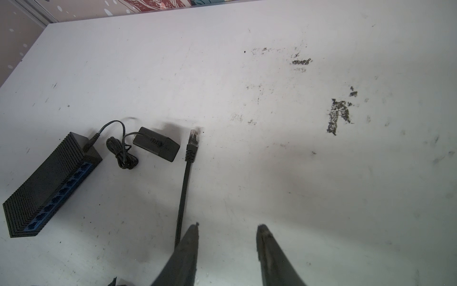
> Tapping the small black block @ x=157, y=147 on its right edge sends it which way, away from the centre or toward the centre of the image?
Away from the centre
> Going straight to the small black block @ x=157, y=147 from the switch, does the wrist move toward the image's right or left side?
Right
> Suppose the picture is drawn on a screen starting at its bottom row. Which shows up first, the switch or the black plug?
The switch
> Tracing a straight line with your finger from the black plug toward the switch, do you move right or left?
Left
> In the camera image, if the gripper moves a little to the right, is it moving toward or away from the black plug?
Away from
